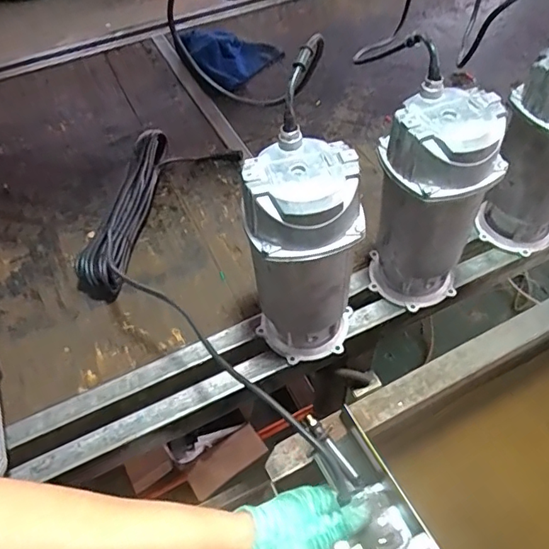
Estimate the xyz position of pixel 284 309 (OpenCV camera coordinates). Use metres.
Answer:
(0.012, 0.044, 0.627)

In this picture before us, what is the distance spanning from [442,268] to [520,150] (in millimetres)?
192

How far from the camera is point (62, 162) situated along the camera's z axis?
104.6 centimetres

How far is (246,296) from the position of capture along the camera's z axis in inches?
31.02

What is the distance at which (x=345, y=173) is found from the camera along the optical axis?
1.656 ft

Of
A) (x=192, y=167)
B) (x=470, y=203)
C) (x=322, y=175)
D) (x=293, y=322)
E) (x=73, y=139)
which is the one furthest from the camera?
(x=73, y=139)

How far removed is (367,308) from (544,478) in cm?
37.6

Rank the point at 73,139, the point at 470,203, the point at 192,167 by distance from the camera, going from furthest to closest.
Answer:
the point at 73,139 → the point at 192,167 → the point at 470,203

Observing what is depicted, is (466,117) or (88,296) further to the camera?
(88,296)

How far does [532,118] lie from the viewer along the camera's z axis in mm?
643

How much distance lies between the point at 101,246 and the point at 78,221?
6.54 inches

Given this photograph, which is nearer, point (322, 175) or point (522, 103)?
point (322, 175)

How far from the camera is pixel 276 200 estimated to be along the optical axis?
0.492 meters

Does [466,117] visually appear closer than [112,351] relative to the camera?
Yes

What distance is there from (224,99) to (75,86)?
0.373 metres

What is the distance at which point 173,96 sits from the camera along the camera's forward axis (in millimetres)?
1153

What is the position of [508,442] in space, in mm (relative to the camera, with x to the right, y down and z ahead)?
(374, 268, 792)

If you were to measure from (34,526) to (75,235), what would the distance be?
636 millimetres

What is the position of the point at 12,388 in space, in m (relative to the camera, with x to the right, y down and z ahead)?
(-0.378, 0.165, 0.715)

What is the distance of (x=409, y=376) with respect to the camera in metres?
0.685

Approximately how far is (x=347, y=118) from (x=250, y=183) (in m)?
0.634

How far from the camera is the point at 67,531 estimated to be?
350 mm

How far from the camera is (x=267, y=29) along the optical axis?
4.298 feet
